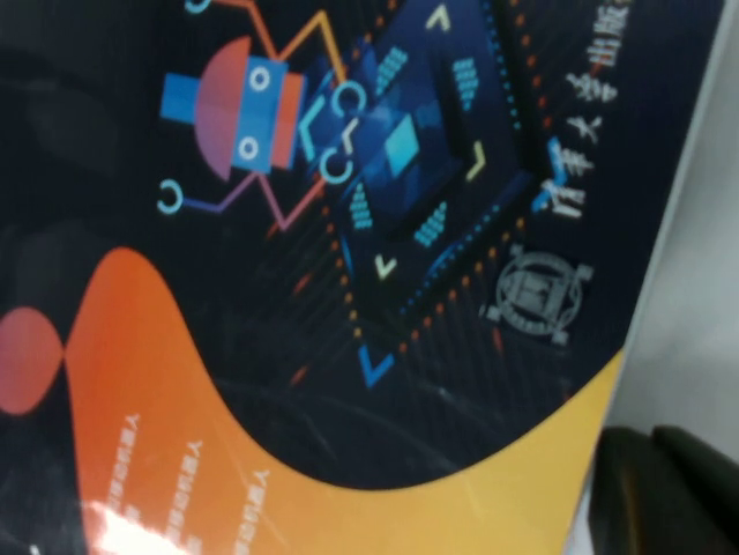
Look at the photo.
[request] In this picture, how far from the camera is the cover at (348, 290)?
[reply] Roughly 12.4 cm
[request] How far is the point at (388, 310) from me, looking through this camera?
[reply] Roughly 12.1 cm
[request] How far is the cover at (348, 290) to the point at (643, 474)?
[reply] Roughly 5.5 cm
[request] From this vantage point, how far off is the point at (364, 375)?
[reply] Roughly 12.5 cm
